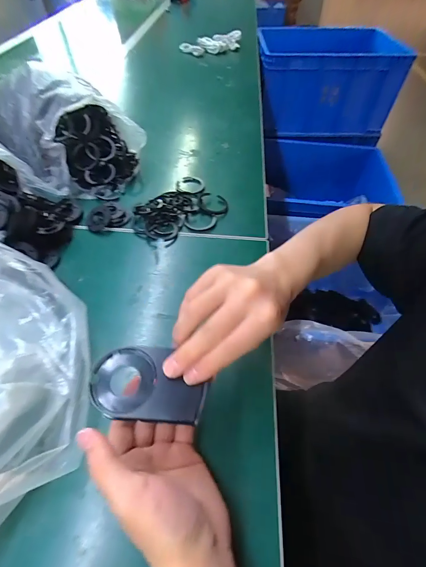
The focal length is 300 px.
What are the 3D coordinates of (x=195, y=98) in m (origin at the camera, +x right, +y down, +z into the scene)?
(-0.046, -0.482, 0.758)

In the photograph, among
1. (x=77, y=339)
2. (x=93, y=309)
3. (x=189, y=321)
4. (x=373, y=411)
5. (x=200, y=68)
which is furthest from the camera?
(x=200, y=68)

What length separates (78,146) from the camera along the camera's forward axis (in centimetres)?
50.5

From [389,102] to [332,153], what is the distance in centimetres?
34.5

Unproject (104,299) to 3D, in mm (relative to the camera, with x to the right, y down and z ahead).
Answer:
(-140, 20, 381)

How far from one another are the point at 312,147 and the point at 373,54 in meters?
0.34

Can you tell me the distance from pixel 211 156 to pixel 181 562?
0.59 meters

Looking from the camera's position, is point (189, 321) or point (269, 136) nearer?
point (189, 321)

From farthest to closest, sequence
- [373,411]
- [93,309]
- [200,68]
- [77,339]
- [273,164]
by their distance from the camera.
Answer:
[273,164] > [200,68] > [93,309] > [77,339] > [373,411]

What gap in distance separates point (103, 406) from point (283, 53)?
47.98 inches

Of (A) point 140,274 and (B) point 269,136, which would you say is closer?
(A) point 140,274

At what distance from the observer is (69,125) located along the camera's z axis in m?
0.50

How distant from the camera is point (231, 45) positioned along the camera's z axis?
0.97 metres

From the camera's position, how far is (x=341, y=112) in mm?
1175

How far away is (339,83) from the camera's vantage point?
104.9cm

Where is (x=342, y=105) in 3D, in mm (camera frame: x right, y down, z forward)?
(507, -699, 1148)

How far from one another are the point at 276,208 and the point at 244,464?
31.31 inches

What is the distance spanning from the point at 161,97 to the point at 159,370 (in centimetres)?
78.4

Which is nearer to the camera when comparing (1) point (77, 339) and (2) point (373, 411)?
(2) point (373, 411)

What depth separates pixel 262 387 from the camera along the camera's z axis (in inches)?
11.95

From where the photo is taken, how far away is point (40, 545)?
23.6 centimetres

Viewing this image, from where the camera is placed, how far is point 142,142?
52.3cm

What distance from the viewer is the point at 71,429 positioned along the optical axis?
27.6 cm
